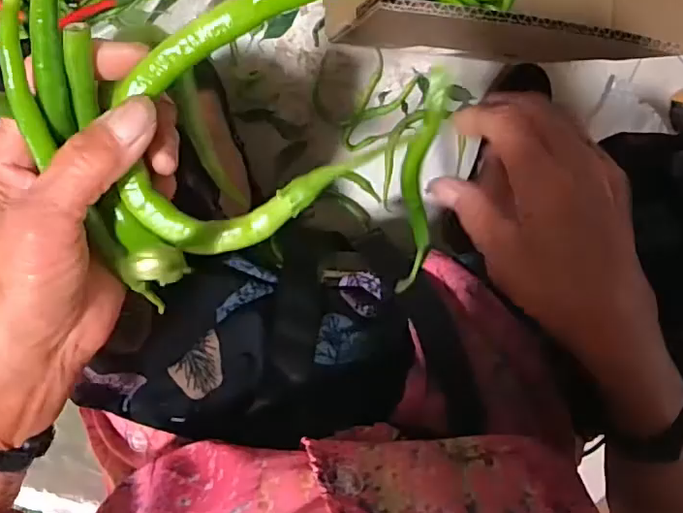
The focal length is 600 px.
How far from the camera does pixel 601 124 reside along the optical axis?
2.178 feet

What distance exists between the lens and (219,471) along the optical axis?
0.291 meters

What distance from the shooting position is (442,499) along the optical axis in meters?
0.264

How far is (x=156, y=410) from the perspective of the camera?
376 mm

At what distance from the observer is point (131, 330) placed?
35.0 cm

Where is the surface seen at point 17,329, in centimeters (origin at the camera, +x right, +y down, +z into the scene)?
(-12.0, 3.1, 20.2)

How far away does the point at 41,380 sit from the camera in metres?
0.228

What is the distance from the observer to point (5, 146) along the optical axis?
0.203 metres

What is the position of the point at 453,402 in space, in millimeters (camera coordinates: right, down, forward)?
(75, 93, 370)

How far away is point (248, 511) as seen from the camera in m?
0.254

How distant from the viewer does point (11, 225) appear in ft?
0.614
